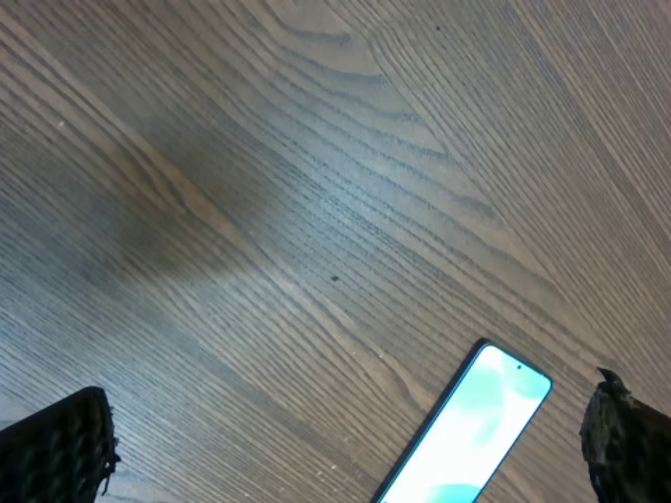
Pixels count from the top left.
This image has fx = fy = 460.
Input: is the spot at pixel [460, 44] more distant from the lens than the spot at pixel [526, 299]
Output: No.
Input: how far is it the spot at pixel [368, 263] to the spot at pixel [448, 213]
Give it in mm. Digits only.
Output: 63
Input: How much distance separates the camera from the spot at pixel [378, 397] in mm? Digits only.
Output: 317
